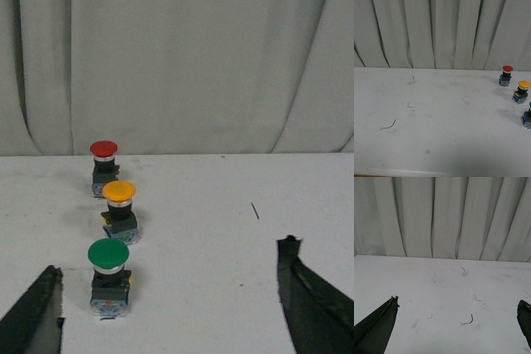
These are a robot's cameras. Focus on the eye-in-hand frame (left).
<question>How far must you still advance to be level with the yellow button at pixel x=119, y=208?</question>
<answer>31.8 centimeters</answer>
